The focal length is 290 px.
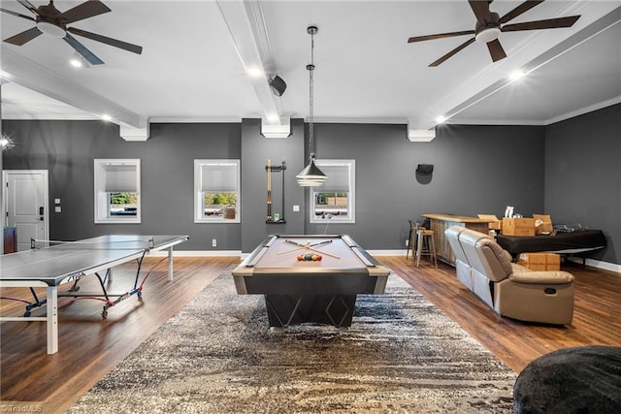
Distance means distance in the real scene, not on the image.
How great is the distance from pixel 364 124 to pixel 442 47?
3.20 meters

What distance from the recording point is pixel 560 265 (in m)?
5.66

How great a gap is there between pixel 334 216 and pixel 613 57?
5029 millimetres

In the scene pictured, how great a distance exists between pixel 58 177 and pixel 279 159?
5033mm

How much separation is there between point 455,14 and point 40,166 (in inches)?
332

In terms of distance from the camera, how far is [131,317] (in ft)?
10.6

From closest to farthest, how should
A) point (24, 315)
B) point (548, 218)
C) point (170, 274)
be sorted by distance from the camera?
1. point (24, 315)
2. point (170, 274)
3. point (548, 218)

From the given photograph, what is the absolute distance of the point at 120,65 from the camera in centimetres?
397

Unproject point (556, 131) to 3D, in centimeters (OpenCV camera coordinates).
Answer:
(550, -169, 648)

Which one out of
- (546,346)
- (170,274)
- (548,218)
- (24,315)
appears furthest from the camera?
(548,218)

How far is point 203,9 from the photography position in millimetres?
2812

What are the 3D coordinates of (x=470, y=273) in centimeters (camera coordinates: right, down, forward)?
(203, 85, 369)

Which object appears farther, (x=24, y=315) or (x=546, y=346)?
(x=24, y=315)

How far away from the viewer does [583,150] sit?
586 centimetres

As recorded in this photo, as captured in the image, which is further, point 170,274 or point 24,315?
point 170,274

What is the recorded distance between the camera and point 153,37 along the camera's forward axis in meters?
3.29

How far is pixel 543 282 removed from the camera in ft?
9.59

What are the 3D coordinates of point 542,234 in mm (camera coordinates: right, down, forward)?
(4311, 504, 5375)

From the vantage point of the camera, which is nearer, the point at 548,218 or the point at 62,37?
the point at 62,37

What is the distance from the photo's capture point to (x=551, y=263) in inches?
200

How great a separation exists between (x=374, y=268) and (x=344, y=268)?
0.23 meters

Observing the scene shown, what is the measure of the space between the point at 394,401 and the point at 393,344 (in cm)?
74

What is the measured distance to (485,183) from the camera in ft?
22.2
